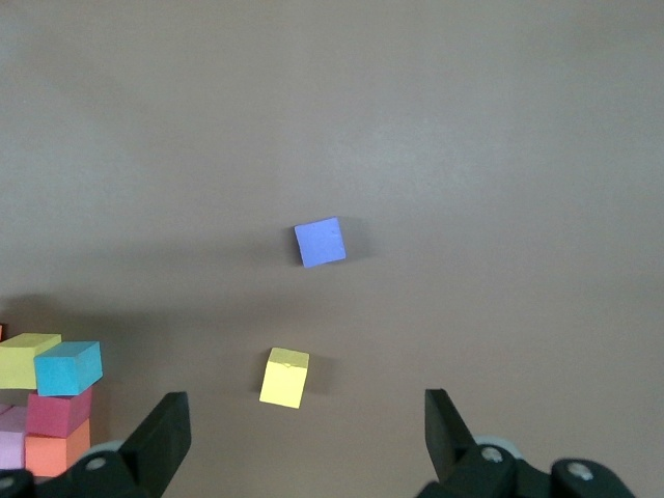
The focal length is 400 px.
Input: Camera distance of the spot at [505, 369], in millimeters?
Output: It's about 636 millimeters away.
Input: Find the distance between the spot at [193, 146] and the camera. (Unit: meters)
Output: It's roughly 0.593 meters from the lens.
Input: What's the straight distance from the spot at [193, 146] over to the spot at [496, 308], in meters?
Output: It's about 0.522 meters.
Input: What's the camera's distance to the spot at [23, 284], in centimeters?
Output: I'd estimate 61.9 centimeters.
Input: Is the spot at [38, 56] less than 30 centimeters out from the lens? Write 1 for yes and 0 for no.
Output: 0
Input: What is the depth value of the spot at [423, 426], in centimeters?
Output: 64.8 centimeters from the camera.
